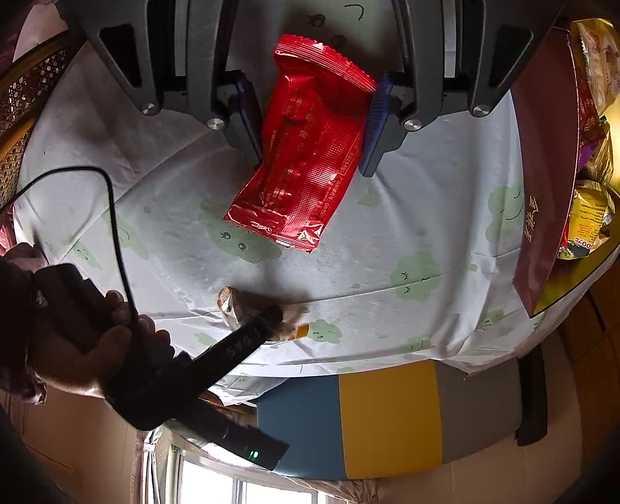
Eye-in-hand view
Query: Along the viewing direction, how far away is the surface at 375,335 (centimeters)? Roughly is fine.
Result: 27 centimeters
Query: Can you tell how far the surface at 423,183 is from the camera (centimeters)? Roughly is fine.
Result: 13 centimeters
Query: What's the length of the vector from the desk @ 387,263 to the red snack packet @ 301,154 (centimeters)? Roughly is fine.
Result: 11 centimeters
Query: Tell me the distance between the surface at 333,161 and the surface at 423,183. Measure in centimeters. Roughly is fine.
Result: 6 centimeters
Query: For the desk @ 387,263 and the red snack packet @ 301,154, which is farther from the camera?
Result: the desk
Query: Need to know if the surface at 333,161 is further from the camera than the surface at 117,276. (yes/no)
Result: no
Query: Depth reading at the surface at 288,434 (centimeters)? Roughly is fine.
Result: 70 centimeters
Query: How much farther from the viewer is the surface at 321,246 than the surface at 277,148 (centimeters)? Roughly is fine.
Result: 7 centimeters
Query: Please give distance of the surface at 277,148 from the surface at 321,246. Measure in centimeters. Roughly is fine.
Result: 9 centimeters
